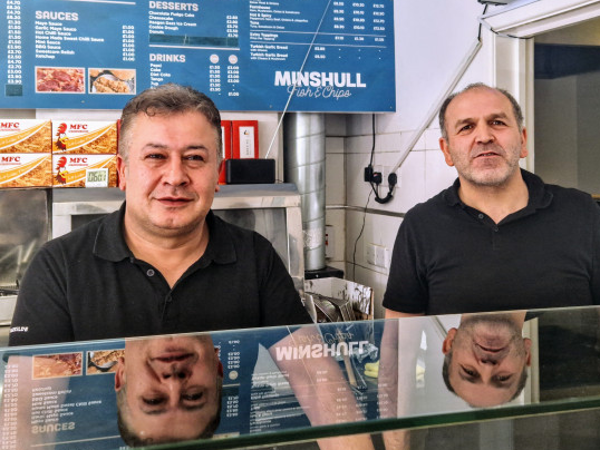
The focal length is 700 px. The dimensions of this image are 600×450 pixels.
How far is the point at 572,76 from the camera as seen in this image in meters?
2.65

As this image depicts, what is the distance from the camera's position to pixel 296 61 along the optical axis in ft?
10.9

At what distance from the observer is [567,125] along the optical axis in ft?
8.82

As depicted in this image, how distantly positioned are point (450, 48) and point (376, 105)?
578mm

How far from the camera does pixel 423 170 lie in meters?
3.17

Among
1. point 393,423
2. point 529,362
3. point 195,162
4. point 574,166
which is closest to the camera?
point 393,423

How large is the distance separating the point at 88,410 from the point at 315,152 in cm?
272

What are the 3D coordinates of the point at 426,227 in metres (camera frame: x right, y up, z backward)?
(0.37, 0.00, -2.06)

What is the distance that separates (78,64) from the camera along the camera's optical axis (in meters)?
3.01

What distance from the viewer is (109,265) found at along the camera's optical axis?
1.54 metres

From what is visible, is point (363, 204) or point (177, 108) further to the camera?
point (363, 204)

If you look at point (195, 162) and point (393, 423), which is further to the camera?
point (195, 162)

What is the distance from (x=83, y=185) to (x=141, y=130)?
1.48 m

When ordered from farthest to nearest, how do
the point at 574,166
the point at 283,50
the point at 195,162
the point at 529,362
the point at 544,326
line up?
the point at 283,50 → the point at 574,166 → the point at 195,162 → the point at 544,326 → the point at 529,362

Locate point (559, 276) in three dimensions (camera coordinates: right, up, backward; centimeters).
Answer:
(69, -13, -191)

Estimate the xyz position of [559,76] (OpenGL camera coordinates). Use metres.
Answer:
(1.01, 0.58, -2.71)

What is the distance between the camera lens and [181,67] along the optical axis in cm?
315

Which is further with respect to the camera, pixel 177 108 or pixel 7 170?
pixel 7 170

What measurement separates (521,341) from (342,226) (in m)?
2.84

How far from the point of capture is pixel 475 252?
1.96 metres

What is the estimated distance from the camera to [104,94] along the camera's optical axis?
10.0ft

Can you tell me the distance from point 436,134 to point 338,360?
2287mm

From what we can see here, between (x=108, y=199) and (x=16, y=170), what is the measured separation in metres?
0.39
